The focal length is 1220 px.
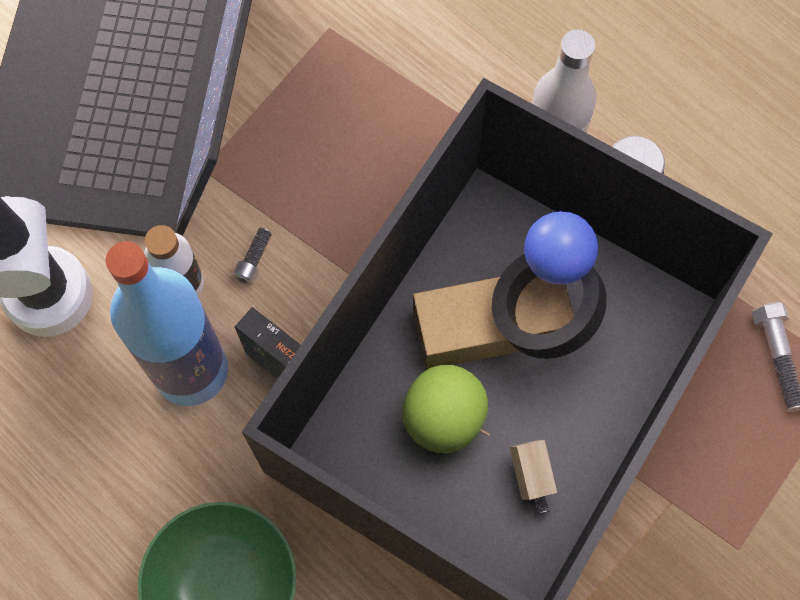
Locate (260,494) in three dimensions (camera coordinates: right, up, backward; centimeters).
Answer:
(-13.5, -18.9, -118.1)

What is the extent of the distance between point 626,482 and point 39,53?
79.0 cm

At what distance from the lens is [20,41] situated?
52.75 inches

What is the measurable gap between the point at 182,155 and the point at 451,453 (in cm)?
42.6

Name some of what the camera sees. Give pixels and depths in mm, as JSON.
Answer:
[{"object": "box", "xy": [265, 342], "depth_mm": 1139}]

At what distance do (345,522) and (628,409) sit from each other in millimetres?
300

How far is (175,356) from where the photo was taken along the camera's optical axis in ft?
3.49

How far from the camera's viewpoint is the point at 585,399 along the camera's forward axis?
1.21 m

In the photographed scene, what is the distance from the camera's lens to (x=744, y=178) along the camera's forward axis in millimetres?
2085

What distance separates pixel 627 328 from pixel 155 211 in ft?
1.65

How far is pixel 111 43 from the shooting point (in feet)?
4.39

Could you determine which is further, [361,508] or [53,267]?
[53,267]

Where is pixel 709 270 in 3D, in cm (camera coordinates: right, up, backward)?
(30.3, 2.9, -119.3)

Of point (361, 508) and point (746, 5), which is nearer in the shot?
point (361, 508)

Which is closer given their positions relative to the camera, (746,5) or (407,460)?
(407,460)

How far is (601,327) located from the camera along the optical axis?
4.040 feet

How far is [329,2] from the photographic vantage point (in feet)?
4.49

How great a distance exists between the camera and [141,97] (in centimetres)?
131.6
